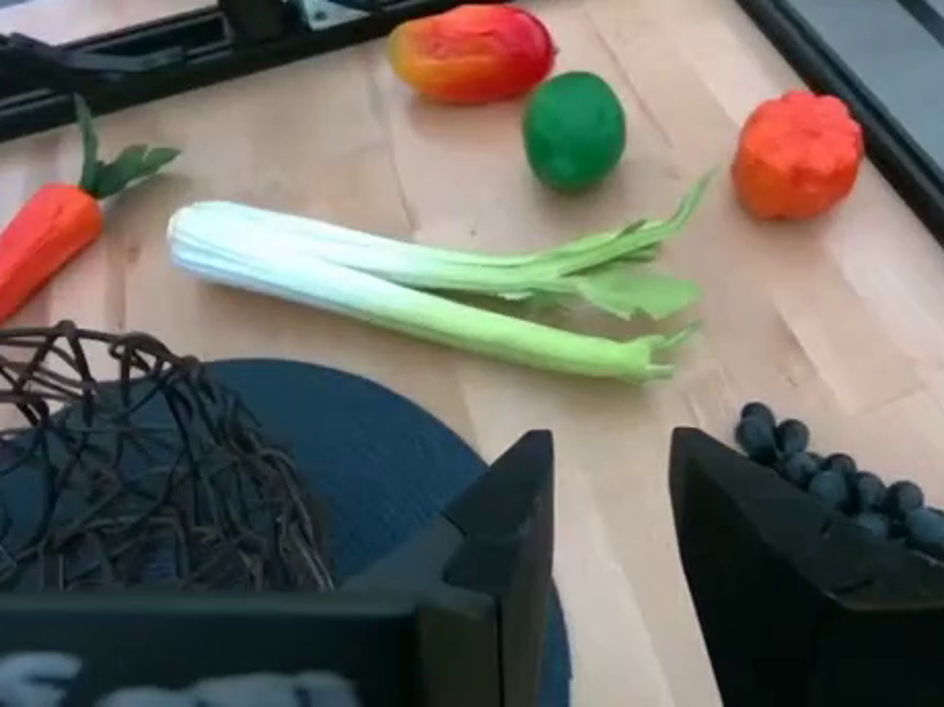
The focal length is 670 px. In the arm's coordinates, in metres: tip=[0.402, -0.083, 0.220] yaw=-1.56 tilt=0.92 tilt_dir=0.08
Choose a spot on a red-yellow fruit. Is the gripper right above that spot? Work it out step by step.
Red-yellow fruit: pixel (472, 56)
Where the gripper would land: (612, 644)
Gap right in the picture ≈ -0.077 m
Gap up in the picture ≈ 0.358 m
Picture right, in the arm's axes = (cos(yaw), sin(yaw)) = (cos(-1.56), sin(-1.56)) = (0.011, -1.000)
Picture up, in the arm's axes = (-sin(yaw), cos(yaw)) = (1.000, 0.011)
Move = gap right × picture right + gap up × picture up = -0.077 × (0.011, -1.000) + 0.358 × (1.000, 0.011) = (0.357, 0.081) m
Target = tip + move = (0.402, -0.083) + (0.357, 0.081) = (0.759, -0.002) m
Distance to move = √(0.357² + 0.081²) = 0.366 m
Lined up (within 0.02 m)? 0.366 ≥ 0.02, so no
